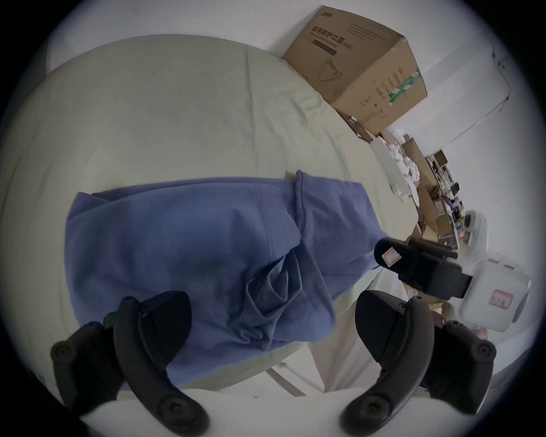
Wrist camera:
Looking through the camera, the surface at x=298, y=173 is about 22.0 centimetres away.
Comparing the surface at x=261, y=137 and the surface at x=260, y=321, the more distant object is the surface at x=261, y=137.
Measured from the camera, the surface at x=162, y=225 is 11.4 centimetres away.
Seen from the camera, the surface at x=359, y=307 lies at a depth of 8.1 centimetres.
